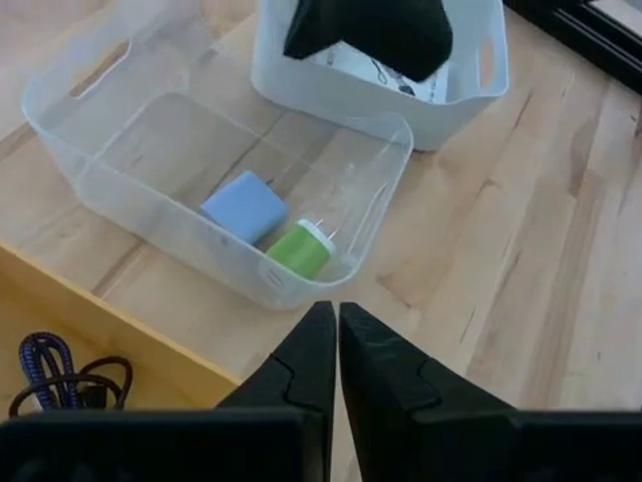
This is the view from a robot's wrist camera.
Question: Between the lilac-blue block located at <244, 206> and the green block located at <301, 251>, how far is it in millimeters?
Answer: Roughly 48 mm.

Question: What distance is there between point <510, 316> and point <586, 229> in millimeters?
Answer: It comes to 140 mm.

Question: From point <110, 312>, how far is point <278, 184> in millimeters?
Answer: 175 mm or so.

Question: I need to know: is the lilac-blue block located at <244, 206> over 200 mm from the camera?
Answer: yes

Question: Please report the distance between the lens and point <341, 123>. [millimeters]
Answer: Looks like 375 mm.

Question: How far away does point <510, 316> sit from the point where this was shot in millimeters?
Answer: Maybe 347 mm.

